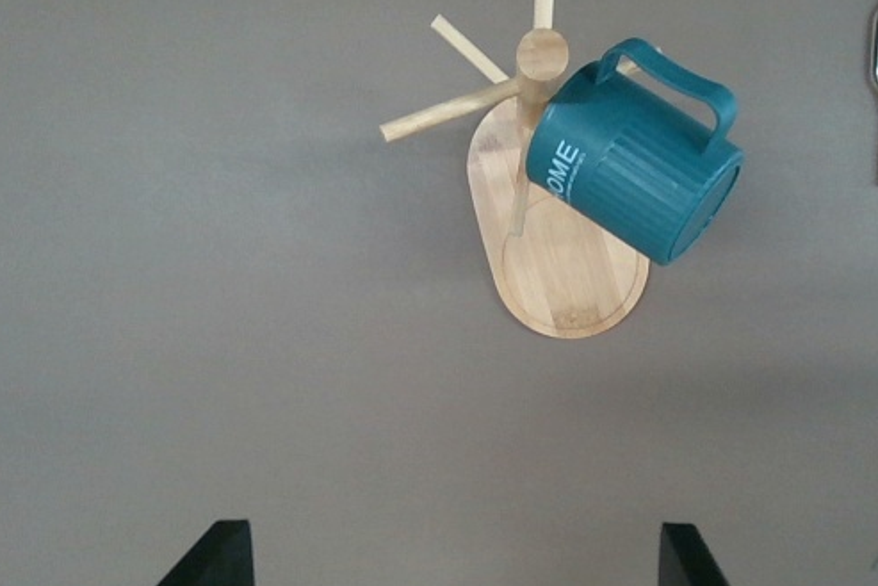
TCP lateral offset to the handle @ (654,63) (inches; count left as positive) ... -3.5
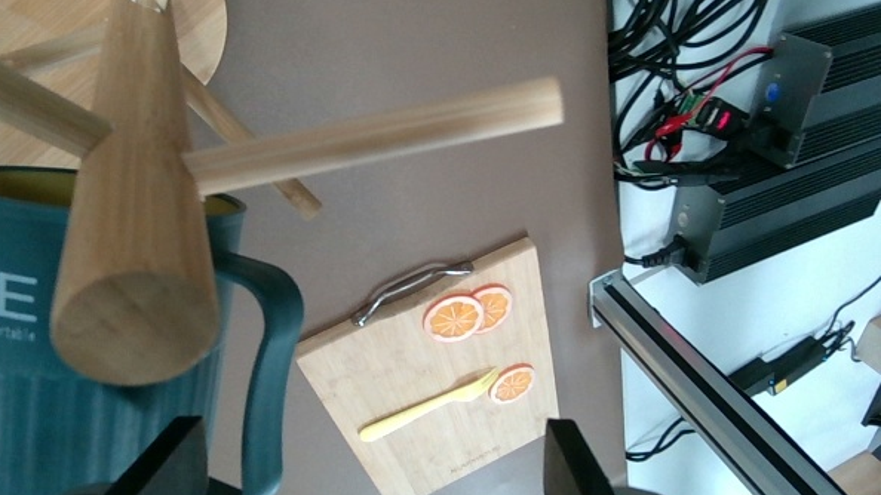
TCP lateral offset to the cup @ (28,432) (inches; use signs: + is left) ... +3.2
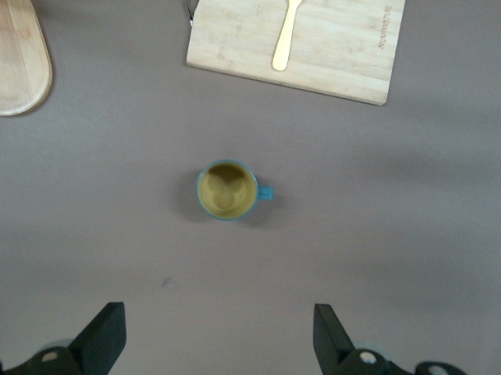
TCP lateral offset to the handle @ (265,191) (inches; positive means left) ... -1.8
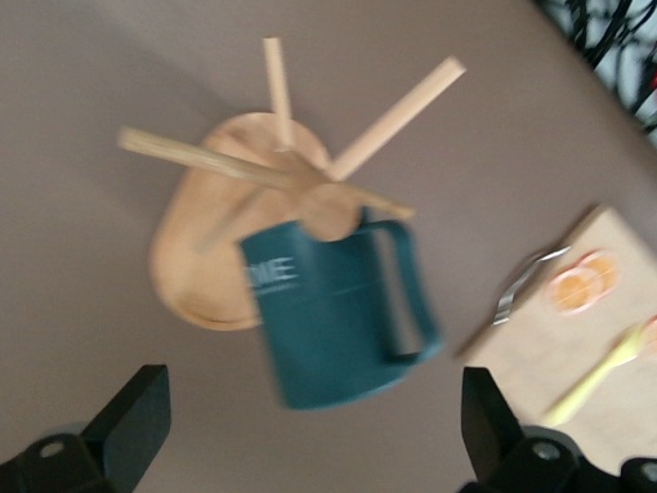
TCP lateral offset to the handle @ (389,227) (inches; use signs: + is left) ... -1.3
